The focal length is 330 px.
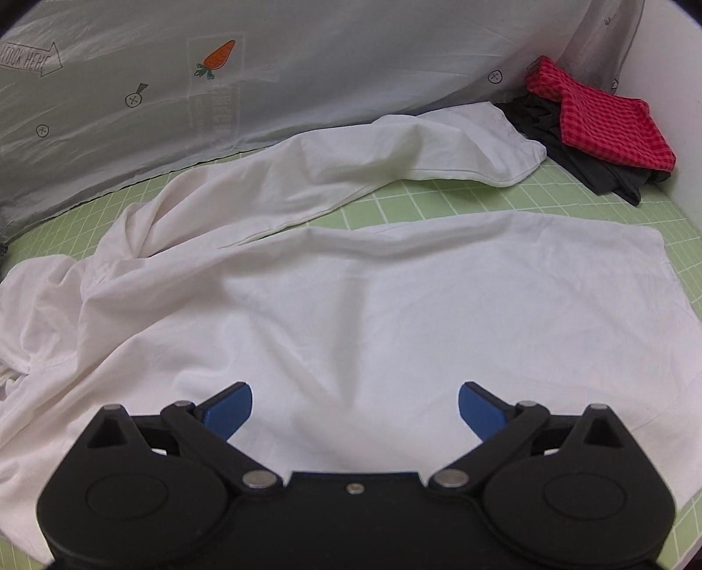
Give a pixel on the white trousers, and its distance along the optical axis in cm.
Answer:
(373, 307), 25.7 cm

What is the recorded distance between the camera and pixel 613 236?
309 mm

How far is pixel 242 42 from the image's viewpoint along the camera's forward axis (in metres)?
0.306

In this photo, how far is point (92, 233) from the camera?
0.343 metres

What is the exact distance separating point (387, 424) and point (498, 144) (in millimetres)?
419

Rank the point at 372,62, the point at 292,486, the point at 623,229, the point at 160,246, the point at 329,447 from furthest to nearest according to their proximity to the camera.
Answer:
the point at 372,62 → the point at 623,229 → the point at 160,246 → the point at 329,447 → the point at 292,486

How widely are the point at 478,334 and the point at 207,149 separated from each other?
1.483 ft

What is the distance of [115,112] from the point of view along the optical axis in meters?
0.322

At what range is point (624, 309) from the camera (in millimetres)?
249

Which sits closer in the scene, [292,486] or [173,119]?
[292,486]

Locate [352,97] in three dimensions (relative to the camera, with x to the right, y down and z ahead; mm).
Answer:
(-8, -300, 413)

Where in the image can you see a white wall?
(671, 109)

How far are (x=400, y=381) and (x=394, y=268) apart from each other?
0.102 m

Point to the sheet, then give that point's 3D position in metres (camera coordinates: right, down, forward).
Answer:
[306,65], at (-0.070, -0.325, 0.360)

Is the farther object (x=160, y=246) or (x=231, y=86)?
(x=231, y=86)

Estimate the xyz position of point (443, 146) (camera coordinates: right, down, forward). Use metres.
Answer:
(0.097, -0.176, 0.331)

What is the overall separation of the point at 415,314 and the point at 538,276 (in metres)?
0.131

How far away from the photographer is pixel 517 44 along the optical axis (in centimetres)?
34.5

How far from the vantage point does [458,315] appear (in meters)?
0.253

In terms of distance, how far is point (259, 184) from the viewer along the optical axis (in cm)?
31.0
